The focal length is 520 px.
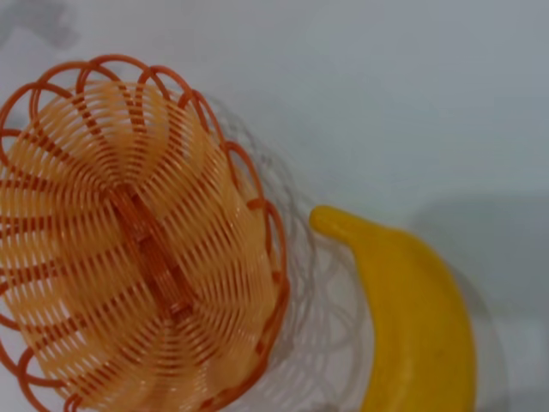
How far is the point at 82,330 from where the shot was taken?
228 millimetres

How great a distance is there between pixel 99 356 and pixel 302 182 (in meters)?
0.13

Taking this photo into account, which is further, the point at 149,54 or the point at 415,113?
the point at 149,54

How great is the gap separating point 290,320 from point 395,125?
0.11m

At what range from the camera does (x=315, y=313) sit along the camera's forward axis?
23.9 centimetres

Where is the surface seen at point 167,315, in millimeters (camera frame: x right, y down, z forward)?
(-51, 49, 237)

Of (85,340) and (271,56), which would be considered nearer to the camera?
(85,340)

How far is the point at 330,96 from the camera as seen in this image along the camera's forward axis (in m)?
0.29

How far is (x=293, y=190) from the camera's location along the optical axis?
268 millimetres

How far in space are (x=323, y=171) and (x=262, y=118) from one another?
1.95 inches

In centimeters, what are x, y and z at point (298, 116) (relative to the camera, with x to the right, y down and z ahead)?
(1.0, -5.0, 28.5)

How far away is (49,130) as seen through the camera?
0.862 ft

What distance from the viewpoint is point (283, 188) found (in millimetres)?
270

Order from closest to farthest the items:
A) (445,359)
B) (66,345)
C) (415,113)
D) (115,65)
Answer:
1. (445,359)
2. (66,345)
3. (415,113)
4. (115,65)

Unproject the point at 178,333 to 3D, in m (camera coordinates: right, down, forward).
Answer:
(-0.045, 0.057, 0.234)

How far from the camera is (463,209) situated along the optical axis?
0.24 m

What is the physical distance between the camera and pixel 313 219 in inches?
9.53

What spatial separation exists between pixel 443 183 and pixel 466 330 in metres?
0.09

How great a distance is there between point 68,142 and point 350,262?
152 millimetres

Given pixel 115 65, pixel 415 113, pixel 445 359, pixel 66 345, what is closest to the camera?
pixel 445 359

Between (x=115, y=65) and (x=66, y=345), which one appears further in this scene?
(x=115, y=65)

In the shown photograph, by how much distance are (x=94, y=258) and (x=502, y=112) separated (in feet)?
0.69

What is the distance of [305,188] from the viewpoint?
267 mm
